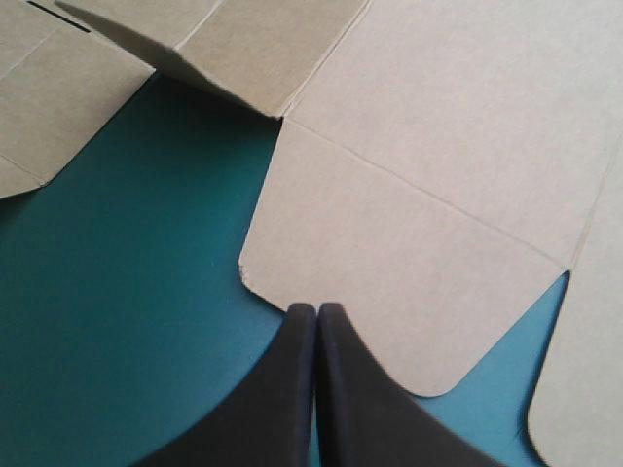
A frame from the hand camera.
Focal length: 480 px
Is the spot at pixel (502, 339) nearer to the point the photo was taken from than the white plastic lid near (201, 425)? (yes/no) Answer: No white plastic lid in view
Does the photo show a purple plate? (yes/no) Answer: No
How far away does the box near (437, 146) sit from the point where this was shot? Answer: 11.4 inches
